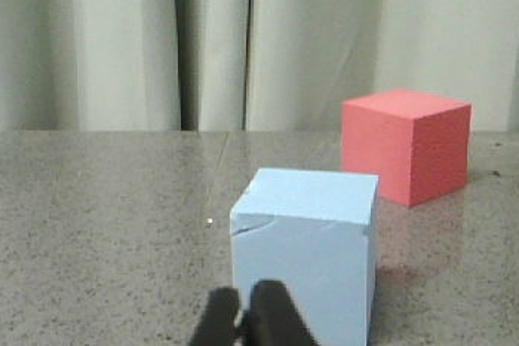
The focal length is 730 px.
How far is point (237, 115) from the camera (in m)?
0.654
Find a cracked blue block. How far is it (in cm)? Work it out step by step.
Pixel: (301, 223)
Edges: (231, 254), (374, 262)
Size in the image = sqrt((374 - 231)^2 + (262 - 254)^2) = 143 px
Physical size: about 6.3 cm
Distance from the camera = focal length * physical size / size in the image = 730 * 6.3 / 143 = 32.2 cm
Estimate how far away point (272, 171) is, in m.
0.367
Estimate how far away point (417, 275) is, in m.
0.387
